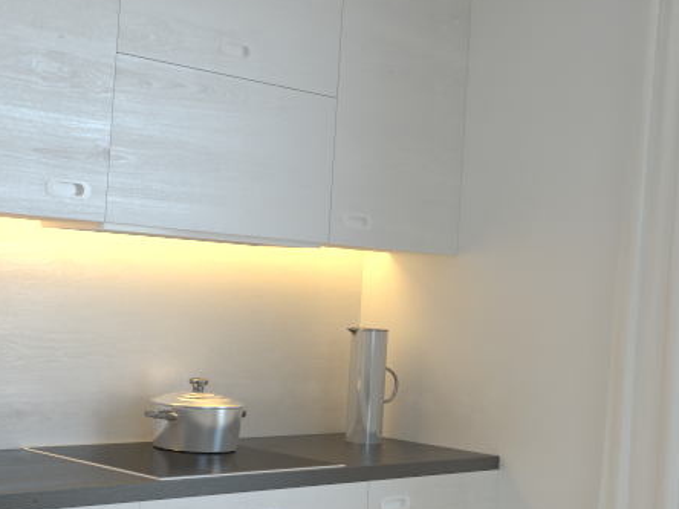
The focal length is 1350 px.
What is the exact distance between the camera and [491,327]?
4187mm

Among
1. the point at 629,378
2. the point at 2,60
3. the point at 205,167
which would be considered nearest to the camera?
the point at 2,60

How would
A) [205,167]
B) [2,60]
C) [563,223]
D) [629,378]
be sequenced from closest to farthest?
[2,60]
[205,167]
[629,378]
[563,223]

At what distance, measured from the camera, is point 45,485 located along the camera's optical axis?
9.79 feet

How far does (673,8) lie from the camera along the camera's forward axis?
377cm

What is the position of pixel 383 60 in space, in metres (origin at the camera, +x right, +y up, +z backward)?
(0.13, 0.58, -4.00)

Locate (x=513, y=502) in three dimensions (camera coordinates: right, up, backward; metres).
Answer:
(0.52, -0.74, -4.10)

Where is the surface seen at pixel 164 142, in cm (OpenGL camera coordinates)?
(-44, 28, -339)

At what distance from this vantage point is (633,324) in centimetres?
380

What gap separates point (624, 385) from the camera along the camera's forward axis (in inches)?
149

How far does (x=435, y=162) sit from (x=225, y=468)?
1273 millimetres

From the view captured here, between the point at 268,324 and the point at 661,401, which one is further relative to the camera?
the point at 268,324

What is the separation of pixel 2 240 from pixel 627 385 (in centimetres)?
174

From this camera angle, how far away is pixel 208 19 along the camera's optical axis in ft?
11.4

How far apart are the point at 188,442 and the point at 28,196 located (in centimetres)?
92

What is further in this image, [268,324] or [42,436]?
[268,324]

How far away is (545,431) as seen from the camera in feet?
13.3

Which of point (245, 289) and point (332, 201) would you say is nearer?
point (332, 201)

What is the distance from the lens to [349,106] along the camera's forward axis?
12.8 ft

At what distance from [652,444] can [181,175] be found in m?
1.47

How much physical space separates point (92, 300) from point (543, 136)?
1434 mm

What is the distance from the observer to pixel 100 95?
10.6ft

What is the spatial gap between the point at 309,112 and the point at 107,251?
68 cm
